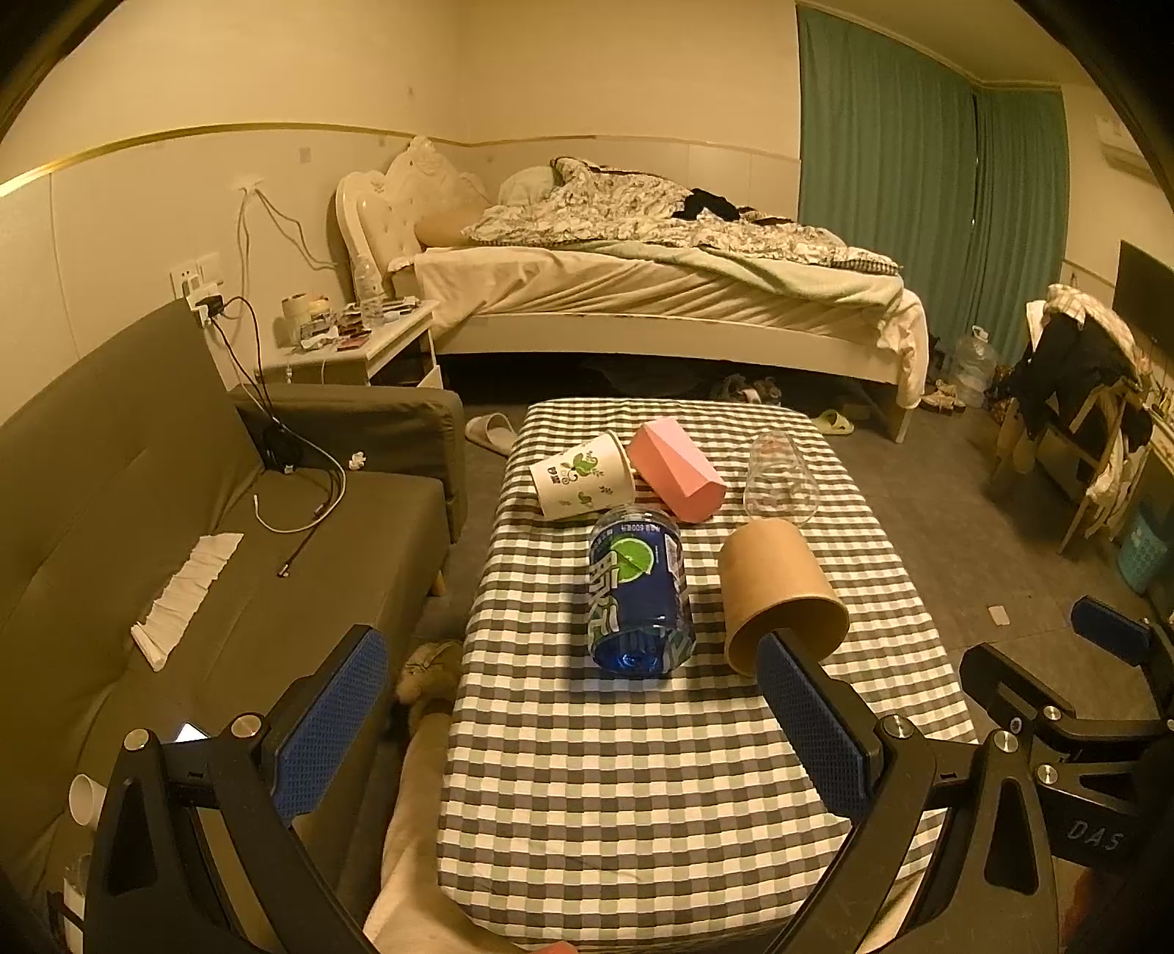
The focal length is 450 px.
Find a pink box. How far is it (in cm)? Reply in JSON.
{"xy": [662, 452], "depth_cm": 40.3}
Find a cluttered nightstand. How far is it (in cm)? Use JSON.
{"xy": [409, 336], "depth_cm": 116.8}
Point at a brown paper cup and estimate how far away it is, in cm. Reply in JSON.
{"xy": [776, 584], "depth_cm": 24.4}
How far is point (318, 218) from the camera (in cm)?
105.4
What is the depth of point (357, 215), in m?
1.133
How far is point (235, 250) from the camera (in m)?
0.764
